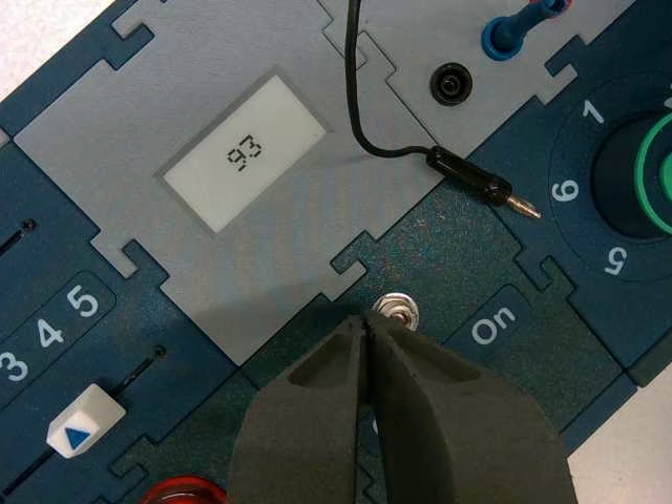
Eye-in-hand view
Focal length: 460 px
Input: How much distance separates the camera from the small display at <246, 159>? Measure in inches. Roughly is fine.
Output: I'd say 6 inches.
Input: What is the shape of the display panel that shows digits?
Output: Rectangular
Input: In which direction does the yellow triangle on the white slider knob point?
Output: The triangle on the white slider knob is blue, not yellow, and it points towards the upper right.
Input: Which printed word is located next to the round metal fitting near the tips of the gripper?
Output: The word "On" is printed next to the round metal fitting.
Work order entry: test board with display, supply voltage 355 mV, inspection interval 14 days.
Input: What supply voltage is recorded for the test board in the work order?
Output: 355 mV
